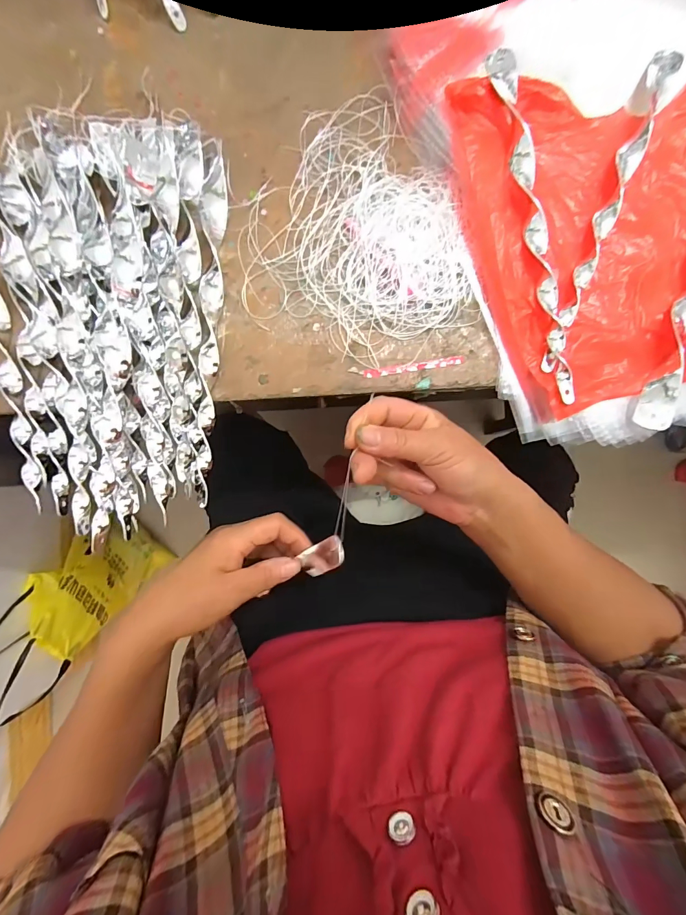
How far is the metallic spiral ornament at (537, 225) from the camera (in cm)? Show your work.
Opposite edges: (500, 48), (569, 406)
Physical size ≈ 29.6 cm
Size in the image = √((569 − 500)² + (406 − 48)²) = 365 px
Focal length ≈ 370 px
Distance = focal length × physical size ÷ size in the image = 370 × 29.6 ÷ 365 = 30.0 cm
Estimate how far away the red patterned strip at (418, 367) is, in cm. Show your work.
Opposite edges: (361, 375), (464, 359)
Physical size ≈ 8.8 cm
Size in the image = √((464 − 361)² + (375 − 359)²) = 104 px
Distance = focal length × physical size ÷ size in the image = 370 × 8.8 ÷ 104 = 31.3 cm
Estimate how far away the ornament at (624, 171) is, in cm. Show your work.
Opposite edges: (674, 50), (542, 363)
Physical size ≈ 28.0 cm
Size in the image = √((674 − 542)² + (363 − 50)²) = 340 px
Distance = focal length × physical size ÷ size in the image = 370 × 28.0 ÷ 340 = 30.5 cm
